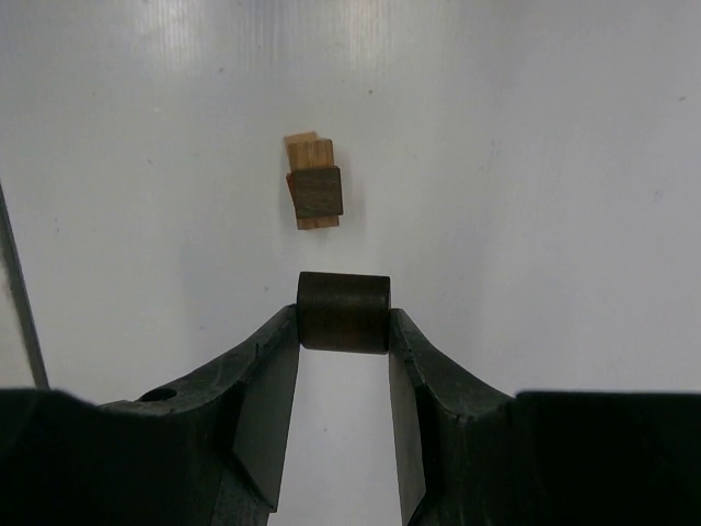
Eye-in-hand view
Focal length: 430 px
**Question:** If I'm looking through this camera, how far away is point (217,374), in cm?
**Answer:** The scene depth at point (217,374) is 8.7 cm.

**Question:** how much behind the dark brown wood block seen at (343,311) is point (311,449)
(Unit: cm)
**Answer:** The depth offset of point (311,449) relative to the dark brown wood block seen at (343,311) is 30.2 cm.

**Question:** dist point (382,316) to the dark brown wood block seen at (343,311), in cm?
**Answer:** From point (382,316) to the dark brown wood block seen at (343,311) it is 1.3 cm.

**Question:** Check the photo: how much farther is point (347,442) than point (102,466), in cm?
**Answer:** The additional distance from the camera to point (347,442), beyond point (102,466), is 40.1 cm.

**Question:** hey which is further back, point (382,316) or point (378,124)
**Answer:** Of point (382,316) and point (378,124), the one farther from the camera is point (378,124).

**Question:** Please estimate how far point (217,374) lies from point (413,334). (Unit: cm)
**Answer:** Taking depth into account, point (217,374) and point (413,334) are 5.0 cm apart.

